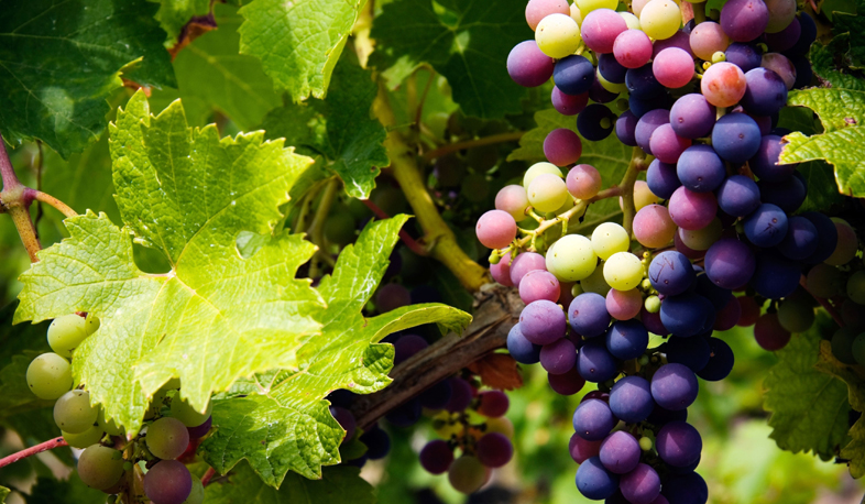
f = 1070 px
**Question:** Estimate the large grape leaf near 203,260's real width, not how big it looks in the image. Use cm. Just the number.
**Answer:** 8.8

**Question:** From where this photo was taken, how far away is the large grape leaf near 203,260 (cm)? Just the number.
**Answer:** 31.2

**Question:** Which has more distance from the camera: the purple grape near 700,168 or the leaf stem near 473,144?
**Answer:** leaf stem

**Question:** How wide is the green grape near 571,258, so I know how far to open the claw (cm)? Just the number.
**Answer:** 1.4

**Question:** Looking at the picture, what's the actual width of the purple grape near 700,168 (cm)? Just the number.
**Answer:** 1.3

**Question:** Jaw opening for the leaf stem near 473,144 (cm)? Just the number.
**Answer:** 0.3

